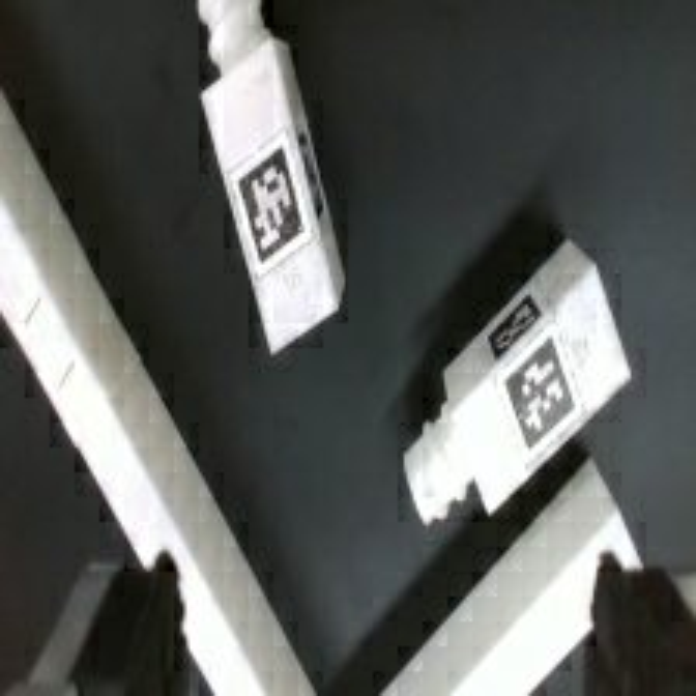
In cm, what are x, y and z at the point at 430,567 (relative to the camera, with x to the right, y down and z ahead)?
(3.8, 6.2, 24.1)

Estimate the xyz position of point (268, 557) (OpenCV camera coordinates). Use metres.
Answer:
(-0.042, 0.061, 0.246)

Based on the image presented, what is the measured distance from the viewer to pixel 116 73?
21.5cm

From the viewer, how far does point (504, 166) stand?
209 mm

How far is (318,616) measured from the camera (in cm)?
24.9

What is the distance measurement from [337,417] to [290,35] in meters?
0.10

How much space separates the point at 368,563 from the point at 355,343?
6.4 cm

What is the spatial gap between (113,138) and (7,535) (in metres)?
0.14

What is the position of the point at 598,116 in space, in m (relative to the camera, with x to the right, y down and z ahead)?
(0.101, -0.052, 0.203)

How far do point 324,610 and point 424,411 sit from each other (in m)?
0.08

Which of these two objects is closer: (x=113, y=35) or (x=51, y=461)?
(x=113, y=35)

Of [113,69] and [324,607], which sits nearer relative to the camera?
[113,69]

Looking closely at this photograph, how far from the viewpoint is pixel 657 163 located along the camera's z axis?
0.20m

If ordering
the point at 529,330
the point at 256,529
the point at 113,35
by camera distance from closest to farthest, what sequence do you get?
the point at 529,330 → the point at 113,35 → the point at 256,529

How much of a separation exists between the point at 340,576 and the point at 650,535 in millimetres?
147

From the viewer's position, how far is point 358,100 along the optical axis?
0.687 ft

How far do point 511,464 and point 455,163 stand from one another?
7.5 cm

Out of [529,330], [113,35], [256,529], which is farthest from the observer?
[256,529]

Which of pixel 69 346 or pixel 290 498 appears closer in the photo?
pixel 69 346

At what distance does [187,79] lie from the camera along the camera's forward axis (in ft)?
0.70

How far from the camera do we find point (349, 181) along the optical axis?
0.705 feet

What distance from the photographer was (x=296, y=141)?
0.19 m

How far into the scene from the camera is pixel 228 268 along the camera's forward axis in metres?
0.23
